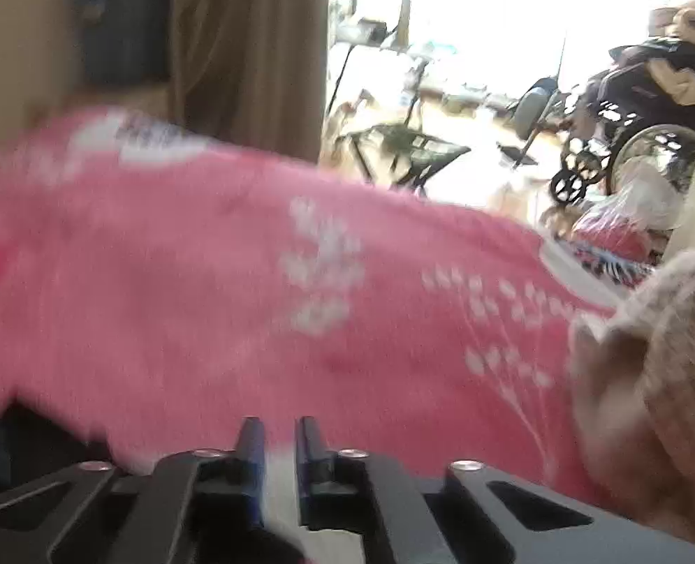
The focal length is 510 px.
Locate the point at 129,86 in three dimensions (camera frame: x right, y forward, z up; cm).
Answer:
(-64.8, 141.5, 60.7)

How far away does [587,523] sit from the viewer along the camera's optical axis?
2.63 inches

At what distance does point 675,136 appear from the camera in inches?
59.04

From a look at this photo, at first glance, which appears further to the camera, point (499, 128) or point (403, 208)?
point (499, 128)

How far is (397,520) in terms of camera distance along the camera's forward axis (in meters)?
0.071

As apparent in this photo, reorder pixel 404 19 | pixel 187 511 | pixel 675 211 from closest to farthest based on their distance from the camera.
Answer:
pixel 187 511, pixel 675 211, pixel 404 19

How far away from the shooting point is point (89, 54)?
1.365m

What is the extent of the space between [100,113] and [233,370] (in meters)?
0.558

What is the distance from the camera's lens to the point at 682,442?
0.217m

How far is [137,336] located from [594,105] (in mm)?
1883

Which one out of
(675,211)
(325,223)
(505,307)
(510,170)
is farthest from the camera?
(510,170)

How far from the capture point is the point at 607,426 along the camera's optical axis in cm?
28.9

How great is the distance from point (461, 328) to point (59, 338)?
0.295m

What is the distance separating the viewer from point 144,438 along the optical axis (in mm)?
274

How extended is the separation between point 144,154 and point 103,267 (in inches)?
9.19

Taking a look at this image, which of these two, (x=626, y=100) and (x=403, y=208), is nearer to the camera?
(x=403, y=208)

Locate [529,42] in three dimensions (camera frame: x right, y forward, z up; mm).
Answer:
(1085, 2669, 1382)

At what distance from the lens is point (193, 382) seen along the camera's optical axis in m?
0.316

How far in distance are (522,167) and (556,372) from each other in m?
1.893

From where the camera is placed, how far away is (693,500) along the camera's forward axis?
0.215m

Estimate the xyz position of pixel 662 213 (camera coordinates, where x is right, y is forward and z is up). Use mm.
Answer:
(1028, 1460, 227)

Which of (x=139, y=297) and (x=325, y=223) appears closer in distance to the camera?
(x=139, y=297)

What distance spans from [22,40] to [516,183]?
1.828 meters
